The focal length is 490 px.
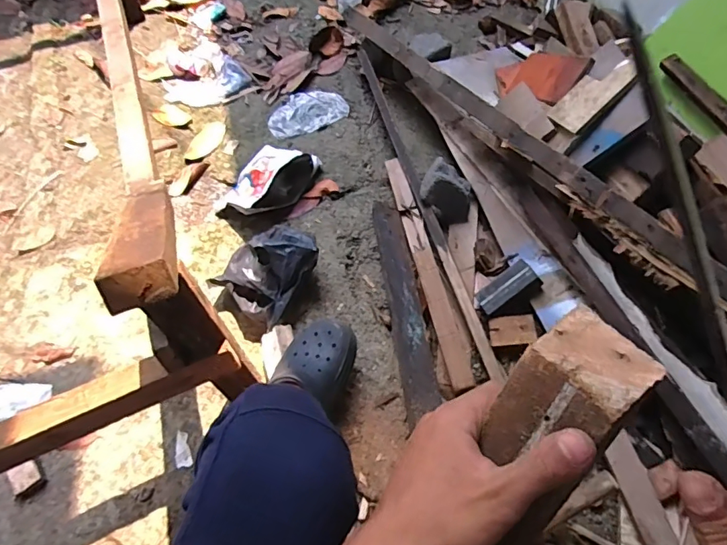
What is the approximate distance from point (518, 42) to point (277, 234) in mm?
924

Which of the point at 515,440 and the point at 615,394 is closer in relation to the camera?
the point at 615,394

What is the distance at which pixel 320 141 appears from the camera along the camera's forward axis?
126.6cm

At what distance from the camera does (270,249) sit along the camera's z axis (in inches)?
37.12

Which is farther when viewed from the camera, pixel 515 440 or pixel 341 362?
pixel 341 362

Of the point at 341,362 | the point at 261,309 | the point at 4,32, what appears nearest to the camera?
the point at 341,362

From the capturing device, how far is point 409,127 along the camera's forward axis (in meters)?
1.261

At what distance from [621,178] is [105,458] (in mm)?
1067

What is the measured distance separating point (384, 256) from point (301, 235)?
17.6 centimetres

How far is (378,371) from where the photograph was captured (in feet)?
3.046

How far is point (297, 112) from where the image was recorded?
1.315 m

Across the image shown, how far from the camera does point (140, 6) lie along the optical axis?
5.129ft

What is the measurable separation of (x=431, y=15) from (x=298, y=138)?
2.096 ft

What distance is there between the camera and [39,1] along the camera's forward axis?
1681 mm

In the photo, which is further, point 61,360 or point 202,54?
point 202,54

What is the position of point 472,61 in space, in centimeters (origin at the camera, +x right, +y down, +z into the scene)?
(29.7, -57.3, 129.0)

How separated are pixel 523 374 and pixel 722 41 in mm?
989

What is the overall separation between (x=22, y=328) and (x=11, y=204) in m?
0.351

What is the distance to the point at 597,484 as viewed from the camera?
27.22 inches

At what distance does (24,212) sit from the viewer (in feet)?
3.881

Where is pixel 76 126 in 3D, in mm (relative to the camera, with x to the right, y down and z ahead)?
(-758, -389, 1329)

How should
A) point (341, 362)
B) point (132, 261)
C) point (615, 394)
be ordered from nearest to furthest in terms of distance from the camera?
1. point (615, 394)
2. point (132, 261)
3. point (341, 362)

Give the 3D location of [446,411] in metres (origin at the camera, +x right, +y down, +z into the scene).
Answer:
(0.053, 0.086, 0.307)
